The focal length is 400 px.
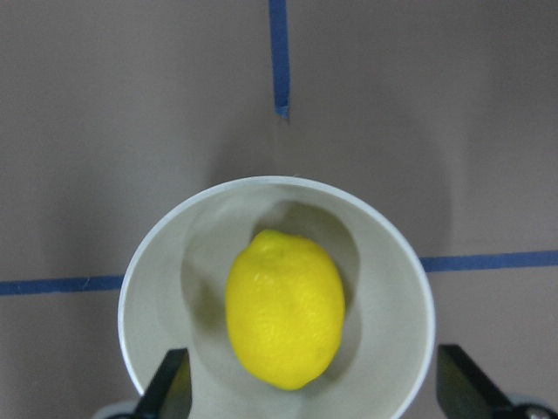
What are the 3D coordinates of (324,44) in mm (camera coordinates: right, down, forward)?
(23, -91, 227)

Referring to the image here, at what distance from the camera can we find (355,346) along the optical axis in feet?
0.811

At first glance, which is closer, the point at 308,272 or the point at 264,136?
the point at 308,272

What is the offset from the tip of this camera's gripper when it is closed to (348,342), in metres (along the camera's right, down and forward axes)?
(0.029, 0.025, 0.092)

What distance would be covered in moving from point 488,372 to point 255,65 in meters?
0.246

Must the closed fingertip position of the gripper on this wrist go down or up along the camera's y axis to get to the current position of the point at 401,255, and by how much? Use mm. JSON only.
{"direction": "up", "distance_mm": 38}

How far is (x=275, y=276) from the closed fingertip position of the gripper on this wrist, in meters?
0.056

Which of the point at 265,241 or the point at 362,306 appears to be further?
the point at 362,306

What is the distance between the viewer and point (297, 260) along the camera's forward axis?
0.210 m

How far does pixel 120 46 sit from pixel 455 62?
0.191m

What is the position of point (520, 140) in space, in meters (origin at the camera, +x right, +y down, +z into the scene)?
(0.137, -0.038, 0.233)

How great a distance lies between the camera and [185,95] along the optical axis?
0.776 ft

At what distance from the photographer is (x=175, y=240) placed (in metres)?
0.211

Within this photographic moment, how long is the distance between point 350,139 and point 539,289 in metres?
0.153

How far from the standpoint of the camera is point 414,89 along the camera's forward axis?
0.229 m

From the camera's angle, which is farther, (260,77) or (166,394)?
(260,77)

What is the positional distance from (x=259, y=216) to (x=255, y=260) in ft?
0.135

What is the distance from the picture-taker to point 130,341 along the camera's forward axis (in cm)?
20.0

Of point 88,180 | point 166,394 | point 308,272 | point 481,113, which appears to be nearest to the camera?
point 166,394

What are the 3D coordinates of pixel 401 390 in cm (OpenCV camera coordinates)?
(5.8, 9.1, 20.0)

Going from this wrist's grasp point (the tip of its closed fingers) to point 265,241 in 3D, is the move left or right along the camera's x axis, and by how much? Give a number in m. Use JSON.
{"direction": "left", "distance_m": 0.021}

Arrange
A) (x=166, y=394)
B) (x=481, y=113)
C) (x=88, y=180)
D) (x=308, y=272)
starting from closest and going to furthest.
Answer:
1. (x=166, y=394)
2. (x=308, y=272)
3. (x=481, y=113)
4. (x=88, y=180)

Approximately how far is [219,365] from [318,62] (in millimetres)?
191

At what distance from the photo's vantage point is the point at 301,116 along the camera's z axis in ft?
0.774

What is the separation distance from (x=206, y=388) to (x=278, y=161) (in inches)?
5.48

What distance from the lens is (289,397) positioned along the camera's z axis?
0.808 feet

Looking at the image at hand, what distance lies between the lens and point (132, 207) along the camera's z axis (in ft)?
0.832
